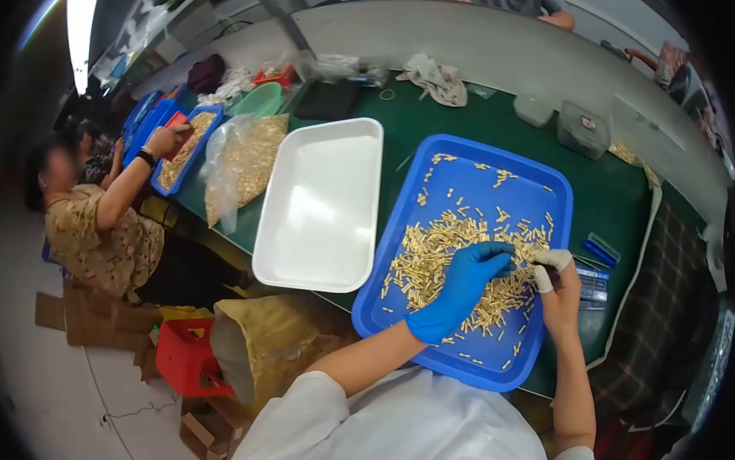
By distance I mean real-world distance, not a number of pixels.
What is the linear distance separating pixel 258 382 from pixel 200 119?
0.97 m

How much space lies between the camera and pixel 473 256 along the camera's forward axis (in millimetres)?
296

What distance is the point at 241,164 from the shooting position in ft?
1.74

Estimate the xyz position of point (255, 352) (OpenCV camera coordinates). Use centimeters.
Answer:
(-33.7, 37.0, 64.9)

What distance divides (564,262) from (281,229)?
1.709 feet

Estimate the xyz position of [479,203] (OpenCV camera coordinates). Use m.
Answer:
(0.195, -0.047, 0.409)

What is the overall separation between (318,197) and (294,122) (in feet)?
0.75

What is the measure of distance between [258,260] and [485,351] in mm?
436

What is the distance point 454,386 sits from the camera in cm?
28.6

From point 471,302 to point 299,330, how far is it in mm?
704

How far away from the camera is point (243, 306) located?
72.8cm

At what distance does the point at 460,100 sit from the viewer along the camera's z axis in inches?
18.94

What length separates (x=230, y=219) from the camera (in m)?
0.51

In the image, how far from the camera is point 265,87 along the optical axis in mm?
636

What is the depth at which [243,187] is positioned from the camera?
53.2 cm

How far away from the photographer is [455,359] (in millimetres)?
335

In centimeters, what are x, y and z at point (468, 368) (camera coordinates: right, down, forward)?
(15.6, 20.7, 32.1)

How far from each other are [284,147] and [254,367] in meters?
0.63
